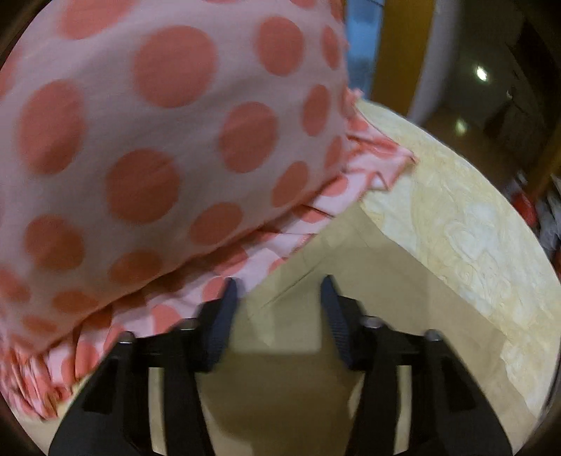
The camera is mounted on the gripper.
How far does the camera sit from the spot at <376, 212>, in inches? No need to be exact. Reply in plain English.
From the lens, the spot at <376, 212> is about 8 in away.
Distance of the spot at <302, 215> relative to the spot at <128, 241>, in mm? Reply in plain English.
The spot at <302, 215> lies at a distance from the spot at <128, 241> of about 134 mm.
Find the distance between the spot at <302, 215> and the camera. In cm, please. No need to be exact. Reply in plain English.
Looking through the camera, the spot at <302, 215> is about 18 cm away.
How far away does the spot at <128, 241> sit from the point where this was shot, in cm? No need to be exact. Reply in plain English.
The camera is separated from the spot at <128, 241> by 9 cm.
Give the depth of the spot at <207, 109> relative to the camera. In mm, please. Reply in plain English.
In camera coordinates, the spot at <207, 109> has a depth of 84 mm.
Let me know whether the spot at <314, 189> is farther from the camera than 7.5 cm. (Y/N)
Y.
